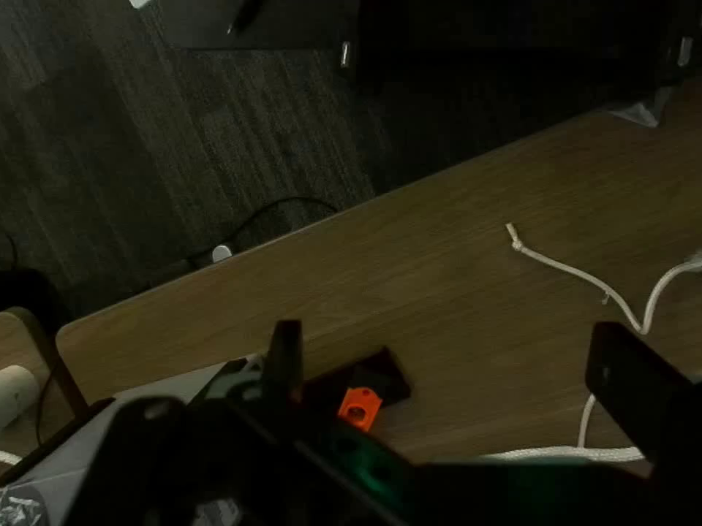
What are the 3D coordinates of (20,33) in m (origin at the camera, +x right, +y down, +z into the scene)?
(-0.959, -0.665, 1.551)

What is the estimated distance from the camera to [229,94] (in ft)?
4.801

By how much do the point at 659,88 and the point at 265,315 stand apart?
1.506 ft

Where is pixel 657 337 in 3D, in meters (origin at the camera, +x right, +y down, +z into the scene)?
(0.310, 0.076, 0.545)

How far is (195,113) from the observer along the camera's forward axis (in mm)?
1498

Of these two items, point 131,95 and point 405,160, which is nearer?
point 405,160

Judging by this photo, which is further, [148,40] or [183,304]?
[148,40]

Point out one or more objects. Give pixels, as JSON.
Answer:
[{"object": "thin rope", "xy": [564, 268]}]

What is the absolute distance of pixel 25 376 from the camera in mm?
778

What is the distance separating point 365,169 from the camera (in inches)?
56.43

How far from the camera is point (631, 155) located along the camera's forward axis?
507 mm

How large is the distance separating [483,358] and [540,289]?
0.098 metres

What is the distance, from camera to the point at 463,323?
0.588 meters

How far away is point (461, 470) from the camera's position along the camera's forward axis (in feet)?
0.306

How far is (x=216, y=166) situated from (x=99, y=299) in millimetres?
622

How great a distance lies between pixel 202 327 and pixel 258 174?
0.905 m

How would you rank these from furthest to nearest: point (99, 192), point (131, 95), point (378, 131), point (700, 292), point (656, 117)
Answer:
point (99, 192), point (131, 95), point (378, 131), point (700, 292), point (656, 117)

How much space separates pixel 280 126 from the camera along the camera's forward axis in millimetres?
1454
